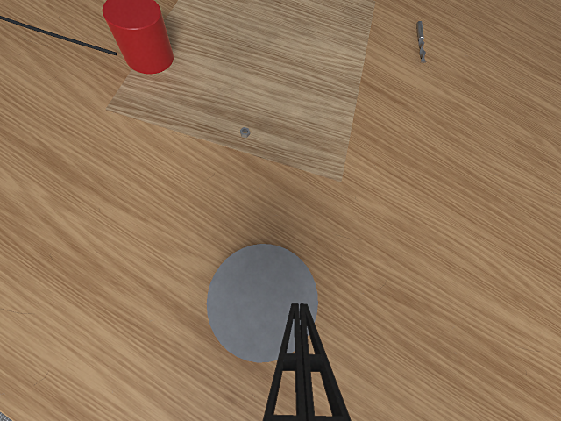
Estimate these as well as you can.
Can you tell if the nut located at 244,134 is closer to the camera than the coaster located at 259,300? no
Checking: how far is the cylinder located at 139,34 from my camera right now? about 0.242 m
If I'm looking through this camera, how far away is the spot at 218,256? about 0.230 m
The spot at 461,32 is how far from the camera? about 0.401 m
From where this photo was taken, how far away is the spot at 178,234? about 0.231 m
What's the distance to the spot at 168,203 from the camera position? about 0.239 m
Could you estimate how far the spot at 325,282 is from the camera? about 0.236 m
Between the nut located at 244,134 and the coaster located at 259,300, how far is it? about 0.171 m
